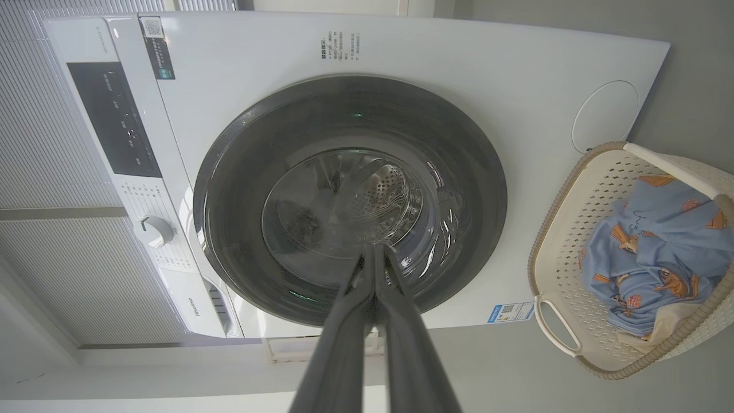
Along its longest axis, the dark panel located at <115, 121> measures 0.15 meters.
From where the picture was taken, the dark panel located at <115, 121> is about 0.34 meters away.
